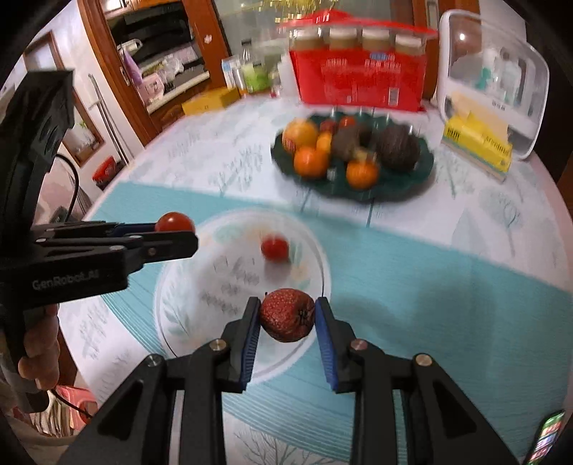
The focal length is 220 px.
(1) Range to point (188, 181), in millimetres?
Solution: About 344 mm from the camera.
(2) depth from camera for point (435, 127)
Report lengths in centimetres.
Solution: It's roughly 32.4 cm from the lens.
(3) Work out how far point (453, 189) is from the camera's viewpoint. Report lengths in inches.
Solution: It's 9.1 in away.
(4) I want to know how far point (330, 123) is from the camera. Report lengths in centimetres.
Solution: I'd say 31.2 cm.
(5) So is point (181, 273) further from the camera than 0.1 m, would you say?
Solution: Yes.
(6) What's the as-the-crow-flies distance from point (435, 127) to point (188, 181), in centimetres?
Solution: ~49.6 cm
